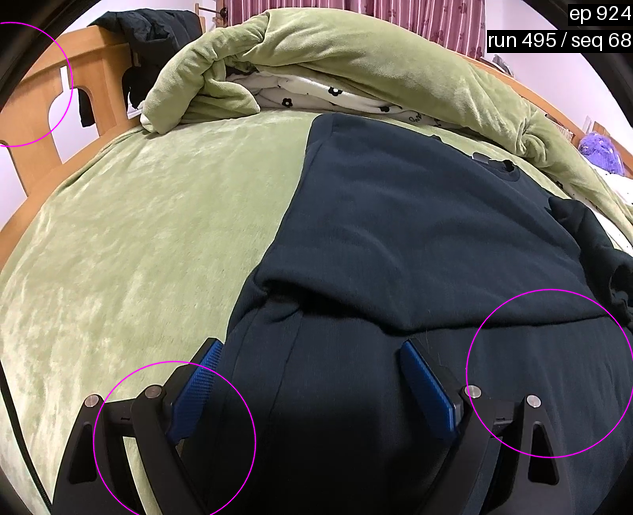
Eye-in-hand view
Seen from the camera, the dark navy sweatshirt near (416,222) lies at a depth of sixteen centimetres.
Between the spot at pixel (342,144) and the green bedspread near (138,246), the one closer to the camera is the green bedspread near (138,246).
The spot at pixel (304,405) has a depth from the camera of nine centimetres.
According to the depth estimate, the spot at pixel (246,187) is twenty-one centimetres from the camera.
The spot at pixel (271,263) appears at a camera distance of twelve centimetres.
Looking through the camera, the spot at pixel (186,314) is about thirteen centimetres away.
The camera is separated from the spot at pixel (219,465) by seven centimetres.
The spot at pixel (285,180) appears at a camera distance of twenty-two centimetres.
